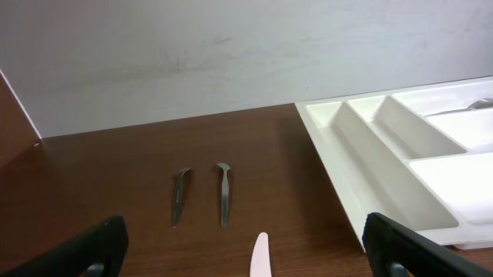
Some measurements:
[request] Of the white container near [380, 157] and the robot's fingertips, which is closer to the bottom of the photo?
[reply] the robot's fingertips
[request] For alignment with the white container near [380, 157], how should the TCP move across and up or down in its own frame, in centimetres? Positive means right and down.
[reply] [18.5, 10.2]
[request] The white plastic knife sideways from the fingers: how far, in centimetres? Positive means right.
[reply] 1.5
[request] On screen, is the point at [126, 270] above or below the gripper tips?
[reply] below
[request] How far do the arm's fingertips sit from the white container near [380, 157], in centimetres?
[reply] 31.1
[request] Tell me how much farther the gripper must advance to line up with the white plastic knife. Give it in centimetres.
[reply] 11.1
